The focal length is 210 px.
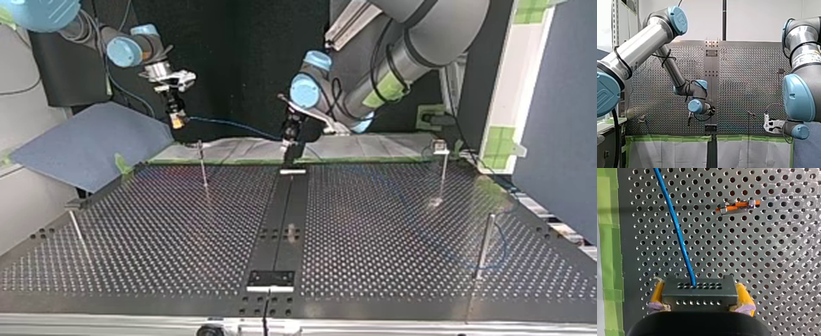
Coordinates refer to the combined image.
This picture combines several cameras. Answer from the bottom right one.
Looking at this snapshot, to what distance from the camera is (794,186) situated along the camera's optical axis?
338 mm

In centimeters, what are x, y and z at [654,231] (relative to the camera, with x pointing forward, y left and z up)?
(37.5, 9.9, 3.7)

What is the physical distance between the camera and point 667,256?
379mm

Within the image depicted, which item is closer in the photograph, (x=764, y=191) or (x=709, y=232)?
(x=764, y=191)

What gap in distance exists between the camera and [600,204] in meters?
0.37

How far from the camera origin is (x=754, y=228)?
1.182 feet

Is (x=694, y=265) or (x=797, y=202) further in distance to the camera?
(x=694, y=265)

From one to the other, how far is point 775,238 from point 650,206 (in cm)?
21.8

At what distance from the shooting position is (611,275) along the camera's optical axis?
397 mm

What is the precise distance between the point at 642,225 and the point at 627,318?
19.1 cm

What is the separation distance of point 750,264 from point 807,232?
10.3 centimetres

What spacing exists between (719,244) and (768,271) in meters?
0.10

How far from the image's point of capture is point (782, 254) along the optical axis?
1.193 feet

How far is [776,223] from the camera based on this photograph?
355 mm

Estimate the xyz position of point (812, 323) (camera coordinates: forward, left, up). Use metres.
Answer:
(0.384, -0.183, -0.128)

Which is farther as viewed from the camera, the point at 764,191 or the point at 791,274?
the point at 791,274

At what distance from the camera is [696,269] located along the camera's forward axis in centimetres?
38.0
